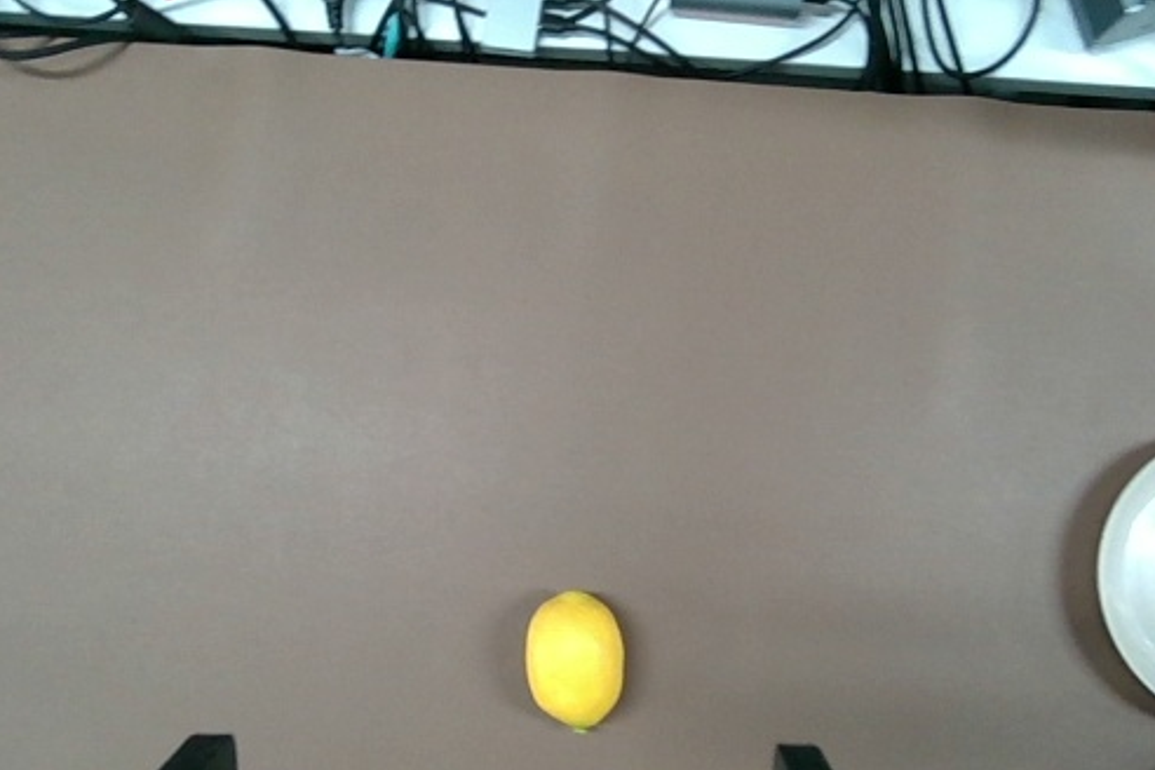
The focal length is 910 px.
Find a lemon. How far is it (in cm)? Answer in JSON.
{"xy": [576, 656], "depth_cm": 56.1}
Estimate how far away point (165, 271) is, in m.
0.648
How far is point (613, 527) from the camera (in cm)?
62.7
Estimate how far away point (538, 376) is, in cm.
63.7
